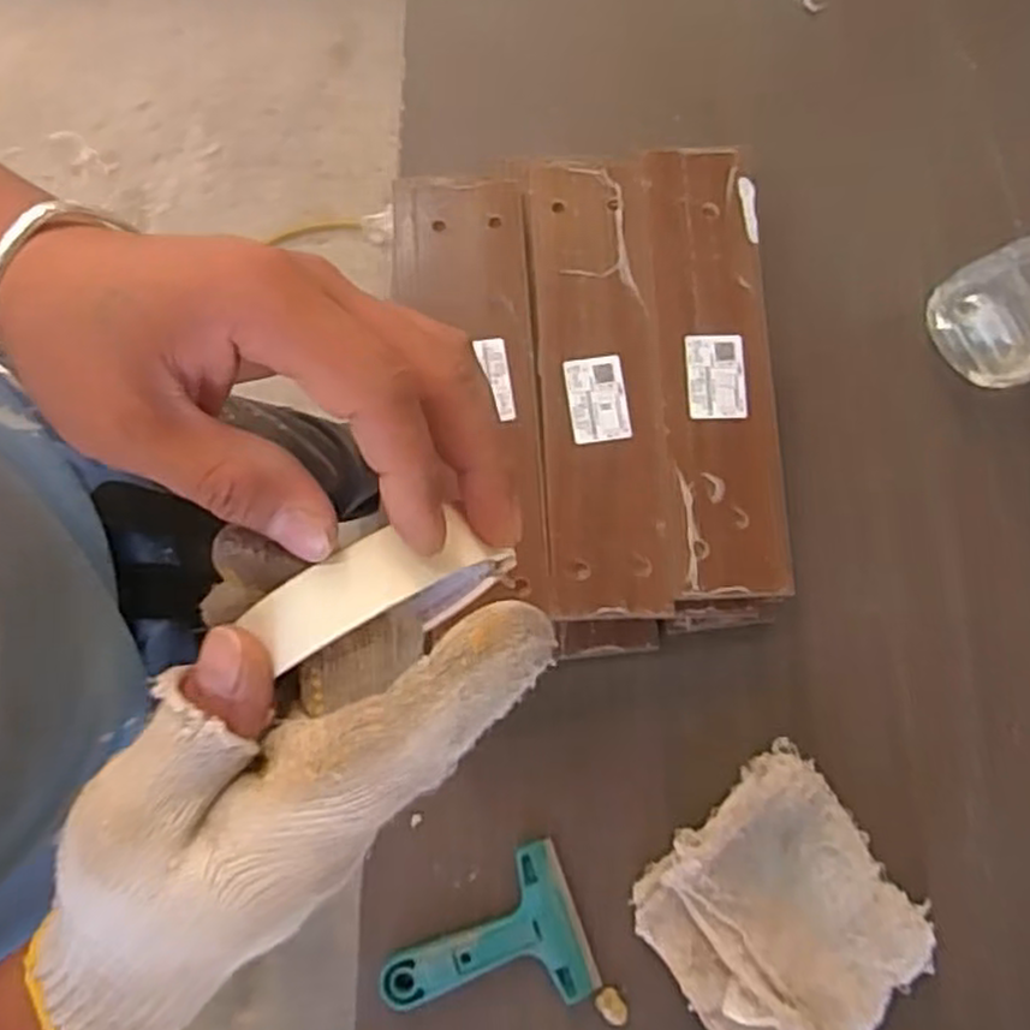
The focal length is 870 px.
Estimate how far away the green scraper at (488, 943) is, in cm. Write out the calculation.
Edge pixels: (379, 977), (601, 977)
True size ~ 15.7 cm
Size in the image = 601 - 379 = 222 px
Depth = focal length * true size / size in the image = 870 * 15.7 / 222 = 61.5 cm
